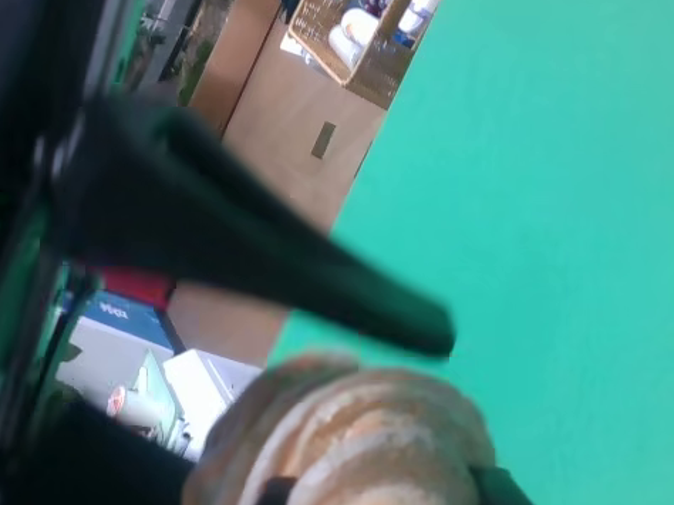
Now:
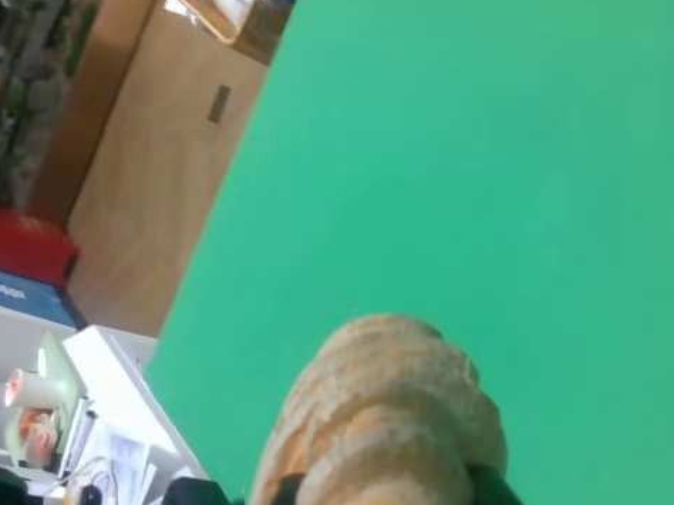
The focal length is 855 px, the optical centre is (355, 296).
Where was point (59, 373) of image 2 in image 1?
[158, 393]
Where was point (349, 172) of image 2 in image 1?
[465, 219]
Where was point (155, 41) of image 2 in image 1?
[266, 77]
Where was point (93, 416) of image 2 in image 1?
[188, 437]
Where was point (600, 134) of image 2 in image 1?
out of view
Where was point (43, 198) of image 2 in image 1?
hidden
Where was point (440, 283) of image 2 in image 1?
[557, 337]
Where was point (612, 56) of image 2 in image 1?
out of view
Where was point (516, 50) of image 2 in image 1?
[647, 106]
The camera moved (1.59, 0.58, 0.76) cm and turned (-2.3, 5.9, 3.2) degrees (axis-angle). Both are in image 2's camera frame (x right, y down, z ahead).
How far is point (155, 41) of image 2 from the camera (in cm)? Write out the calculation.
Same point in image 1: (266, 77)
Lens distortion: small
Without the rotation = (266, 77) rotated by (2.3, -5.9, -3.2) degrees = (161, 44)
Parallax in x = 161 − 155 = 6 px, too small to triangulate
Estimated depth ≈ 377.3 cm
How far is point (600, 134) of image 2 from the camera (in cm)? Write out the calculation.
Same point in image 1: out of view, so can't triangulate
Estimated depth ≈ 42.4 cm
